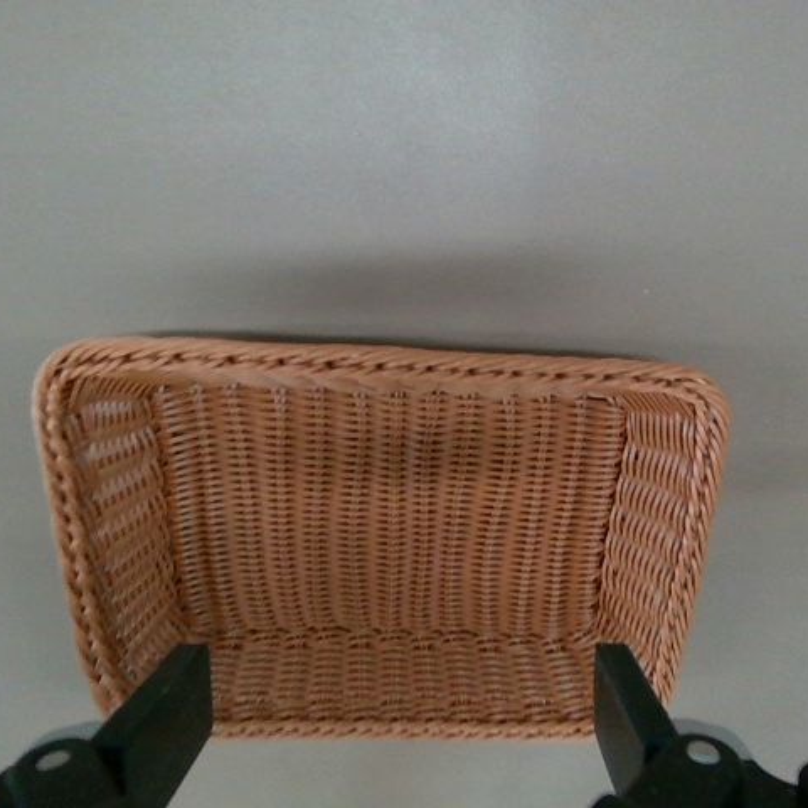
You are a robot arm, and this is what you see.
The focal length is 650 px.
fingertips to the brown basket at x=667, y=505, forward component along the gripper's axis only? 204 mm
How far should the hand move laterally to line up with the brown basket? right 136 mm
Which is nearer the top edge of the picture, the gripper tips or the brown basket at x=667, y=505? the brown basket at x=667, y=505
